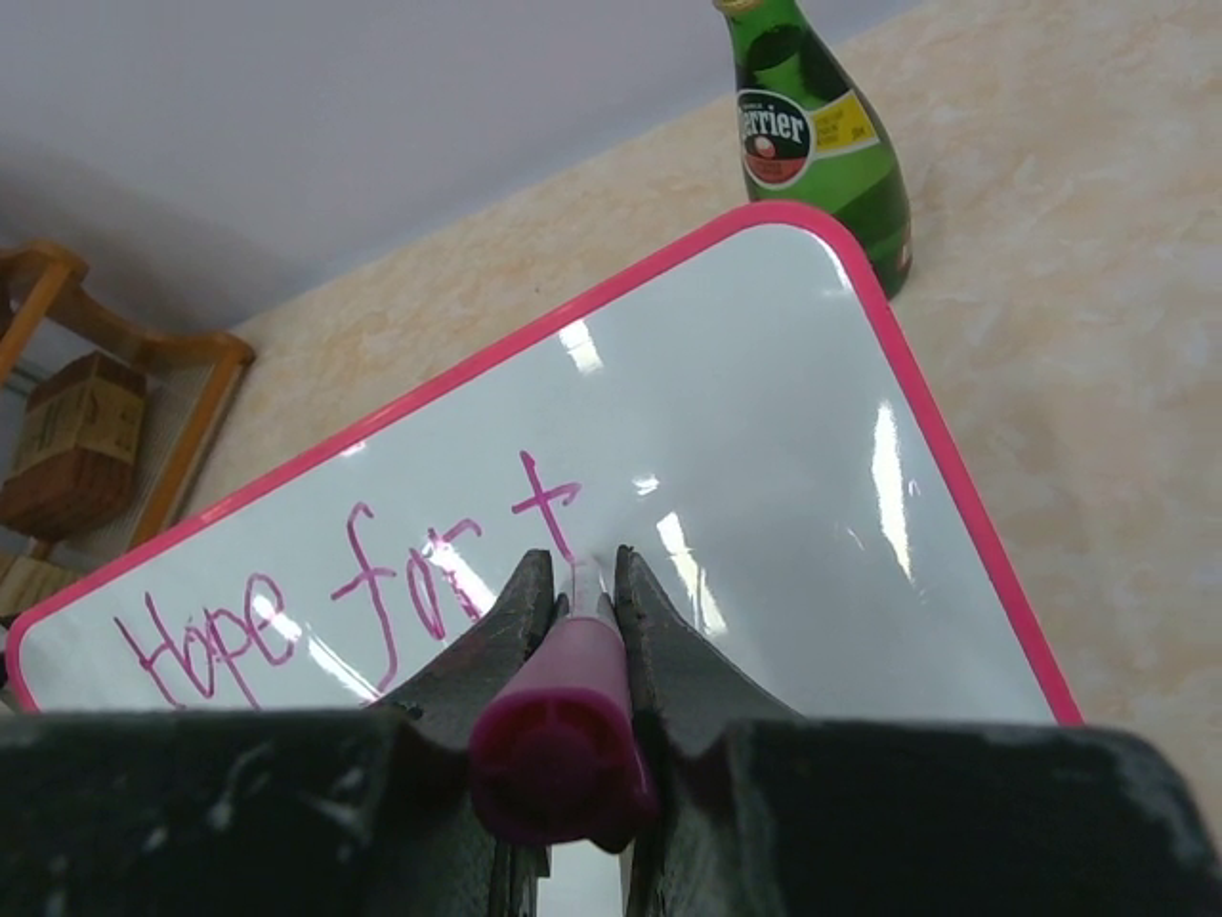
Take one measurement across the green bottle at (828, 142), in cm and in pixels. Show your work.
Real size ≈ 6.0 cm
Edge pixels: (744, 158), (884, 132)
Size in the image = √((884 - 744)² + (158 - 132)²) = 142 px
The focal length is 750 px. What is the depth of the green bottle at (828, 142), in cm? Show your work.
Depth = focal length × real size / size in the image = 750 × 6.0 / 142 = 31.7 cm
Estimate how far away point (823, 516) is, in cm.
18.9
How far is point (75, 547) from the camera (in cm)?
66.8
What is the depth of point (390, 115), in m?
0.560
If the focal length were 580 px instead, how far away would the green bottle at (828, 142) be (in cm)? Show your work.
Depth = focal length × real size / size in the image = 580 × 6.0 / 142 = 24.5 cm
